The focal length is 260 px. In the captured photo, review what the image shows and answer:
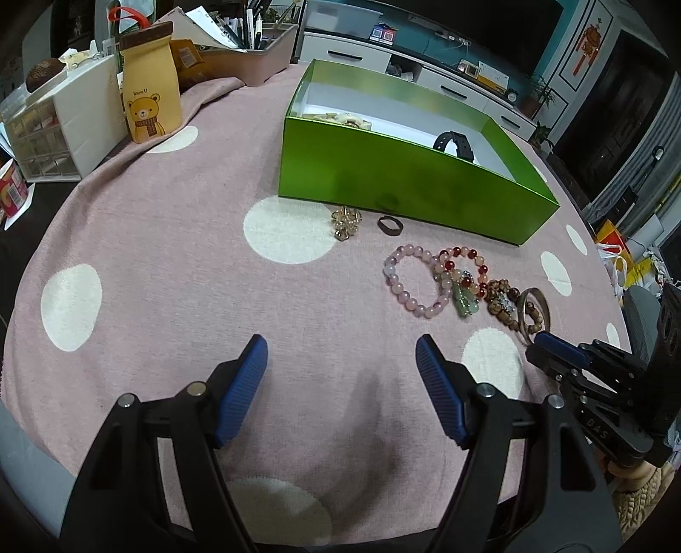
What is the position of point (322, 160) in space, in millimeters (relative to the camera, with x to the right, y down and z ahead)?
(-13, -78, 176)

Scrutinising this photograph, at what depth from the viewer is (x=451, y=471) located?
119 millimetres

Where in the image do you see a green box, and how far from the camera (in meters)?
[400, 179], 0.189 meters

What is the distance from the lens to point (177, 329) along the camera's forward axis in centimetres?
13.2

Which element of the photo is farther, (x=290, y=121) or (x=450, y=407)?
(x=290, y=121)

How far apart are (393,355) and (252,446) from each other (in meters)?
0.101

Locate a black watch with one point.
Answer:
(453, 145)

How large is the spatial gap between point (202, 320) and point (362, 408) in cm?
10.8

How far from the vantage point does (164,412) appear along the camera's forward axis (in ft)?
0.207

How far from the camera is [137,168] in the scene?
0.187 m

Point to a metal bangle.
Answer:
(537, 313)

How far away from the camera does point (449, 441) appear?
0.430 ft

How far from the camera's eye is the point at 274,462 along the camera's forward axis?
0.107m

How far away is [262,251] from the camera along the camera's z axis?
0.175m

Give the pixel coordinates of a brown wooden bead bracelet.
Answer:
(507, 304)

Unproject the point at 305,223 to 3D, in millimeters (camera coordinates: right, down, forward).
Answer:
(-26, -35, 196)

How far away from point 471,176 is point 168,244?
23.5 centimetres

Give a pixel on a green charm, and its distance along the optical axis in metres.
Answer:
[462,303], 0.182 metres

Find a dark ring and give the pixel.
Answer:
(388, 224)

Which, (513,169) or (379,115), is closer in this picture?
(513,169)

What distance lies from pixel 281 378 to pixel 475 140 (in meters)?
0.420

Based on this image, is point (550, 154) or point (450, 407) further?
point (550, 154)

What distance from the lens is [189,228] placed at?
0.557 feet
